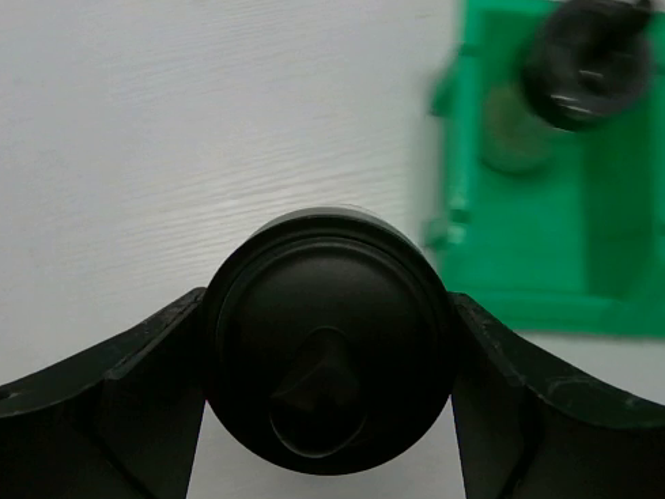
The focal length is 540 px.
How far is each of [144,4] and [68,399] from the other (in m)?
0.34

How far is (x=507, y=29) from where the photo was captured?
29.4 cm

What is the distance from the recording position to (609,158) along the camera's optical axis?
314mm

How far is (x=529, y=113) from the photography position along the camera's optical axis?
0.26 metres

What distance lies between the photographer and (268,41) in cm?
35.5

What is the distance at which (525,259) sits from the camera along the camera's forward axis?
34.4 centimetres

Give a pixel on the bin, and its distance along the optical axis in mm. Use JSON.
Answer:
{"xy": [605, 278], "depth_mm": 312}

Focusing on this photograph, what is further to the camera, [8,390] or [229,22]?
[229,22]

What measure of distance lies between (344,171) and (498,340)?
25.5 centimetres

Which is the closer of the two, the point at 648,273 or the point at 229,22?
the point at 648,273

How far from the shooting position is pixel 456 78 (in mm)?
278

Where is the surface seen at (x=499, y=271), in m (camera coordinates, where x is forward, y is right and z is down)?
(0.343, 0.109, 0.014)

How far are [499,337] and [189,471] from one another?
7.7 cm

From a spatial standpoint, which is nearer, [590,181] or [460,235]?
[460,235]

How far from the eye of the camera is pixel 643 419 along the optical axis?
0.06m

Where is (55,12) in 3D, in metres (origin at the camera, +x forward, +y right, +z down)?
(0.350, -0.182, -0.155)

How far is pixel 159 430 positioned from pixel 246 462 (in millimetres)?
240

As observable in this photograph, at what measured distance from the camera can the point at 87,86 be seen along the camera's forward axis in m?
0.35
